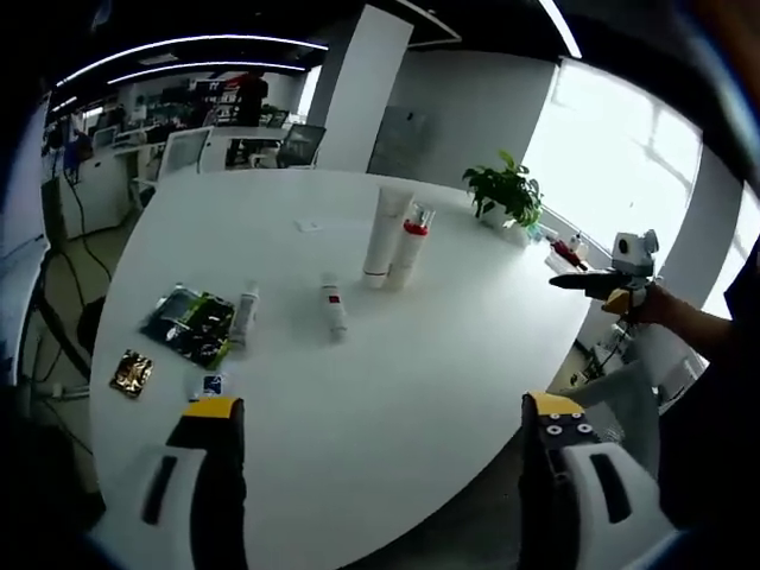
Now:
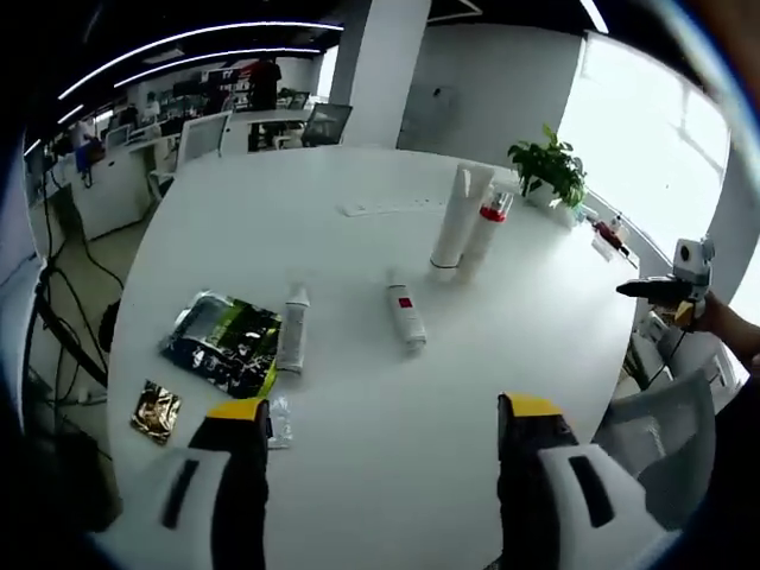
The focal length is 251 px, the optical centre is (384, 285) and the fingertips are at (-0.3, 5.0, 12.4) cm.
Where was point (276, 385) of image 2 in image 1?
[228, 355]
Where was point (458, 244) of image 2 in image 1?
[386, 254]
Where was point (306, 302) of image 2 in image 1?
[256, 294]
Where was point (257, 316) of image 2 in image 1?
[219, 305]
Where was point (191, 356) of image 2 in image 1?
[165, 332]
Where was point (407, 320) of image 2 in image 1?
[334, 312]
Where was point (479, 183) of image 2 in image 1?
[399, 202]
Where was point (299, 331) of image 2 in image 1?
[248, 314]
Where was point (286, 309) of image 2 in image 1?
[240, 299]
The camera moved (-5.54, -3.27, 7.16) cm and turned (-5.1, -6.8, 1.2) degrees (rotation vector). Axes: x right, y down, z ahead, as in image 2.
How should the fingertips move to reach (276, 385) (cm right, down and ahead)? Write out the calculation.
Match in image 1: (228, 355)
Lens distortion: large, but it mostly cancels out here
Corrected for the turn = (228, 355) rotated by (5.1, 6.8, -1.2) degrees = (270, 331)
Parallax in y = 331 - 385 = -54 px
Pixels from centre = 331 - 285 = 46 px
Depth = (focal length * move down - pixels from centre * move ahead) / parallax = (251 * (-3.27) - 46 * 7.16) / (-54) = (-820.77 - 329.36) / (-54) = -1150.13 / (-54) = 21.3 cm
Right of the camera ~ -10.5 cm
Down from the camera ~ 9.7 cm
Offset = (right, down, depth) - fingertips = (-10.5, 9.7, 21.3) - (-0.3, 5.0, 12.4) = (-10.2, 4.7, 8.9) cm
If I closed now, would that point be between the fingertips? no
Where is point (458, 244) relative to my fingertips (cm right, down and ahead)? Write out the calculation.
Match in image 1: (386, 254)
Lens distortion: too large to triangulate
Estimated depth ~ 33.7 cm
Right of the camera ~ 10.4 cm
Down from the camera ~ -5.7 cm
Offset = (right, down, depth) - fingertips = (10.4, -5.7, 33.7) - (-0.3, 5.0, 12.4) = (10.7, -10.7, 21.3) cm
If I closed now, would that point be between the fingertips? no
